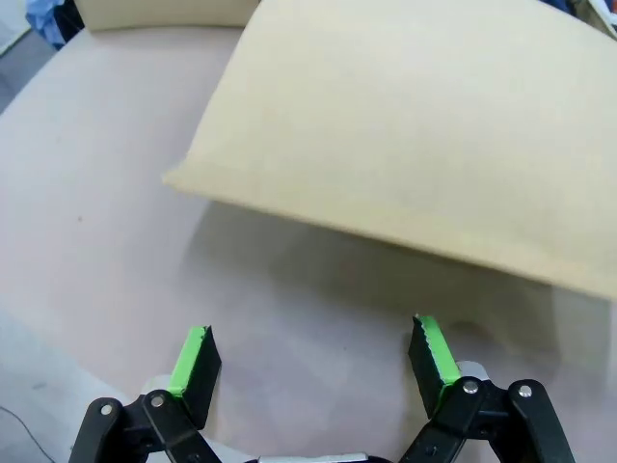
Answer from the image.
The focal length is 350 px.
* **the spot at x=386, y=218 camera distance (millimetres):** 123
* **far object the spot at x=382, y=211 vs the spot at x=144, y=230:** spot at x=144, y=230
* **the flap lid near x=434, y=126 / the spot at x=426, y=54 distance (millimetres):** 43
